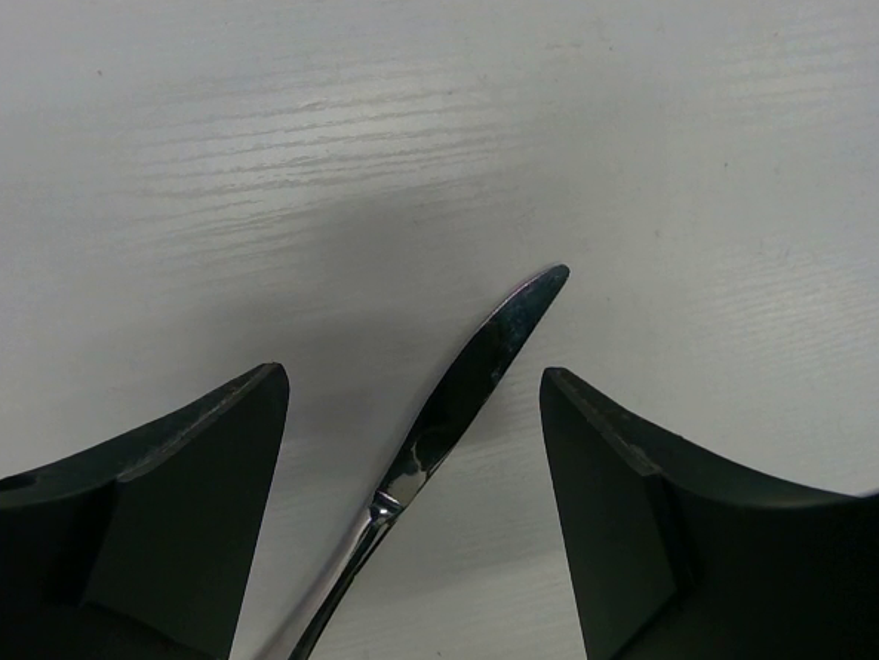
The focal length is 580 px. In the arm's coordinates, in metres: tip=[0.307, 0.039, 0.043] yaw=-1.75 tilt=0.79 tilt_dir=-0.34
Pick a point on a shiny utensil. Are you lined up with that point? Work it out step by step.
Shiny utensil: at (472, 378)
Spot straight below the gripper: (402, 360)
Offset right in the picture ≈ 0.020 m
Offset up in the picture ≈ -0.006 m
Picture right, in the arm's axes = (cos(yaw), sin(yaw)) = (cos(-1.75), sin(-1.75)) = (-0.178, -0.984)
Picture up, in the arm's axes = (-sin(yaw), cos(yaw)) = (0.984, -0.178)
Move = offset right · picture right + offset up · picture up = 0.020 · (-0.178, -0.984) + (-0.006) · (0.984, -0.178) = (-0.009, -0.019) m
Target = tip + move = (0.307, 0.039) + (-0.009, -0.019) = (0.298, 0.020) m
Distance to move = √((-0.009)² + (-0.019)²) = 0.021 m
Lined up (within 0.02 m)? 0.021 ≥ 0.02, so no
